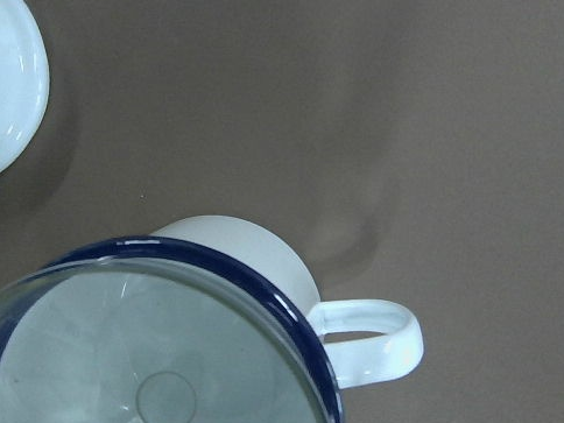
Tell me how far it is between the spot at 263,97 and the spot at 128,94. Use inches.
=> 2.5
Estimate the camera's range to the spot at 260,111. Use inches.
=> 9.4
How far back from the lens is the spot at 371,219, in inches?
=> 9.5
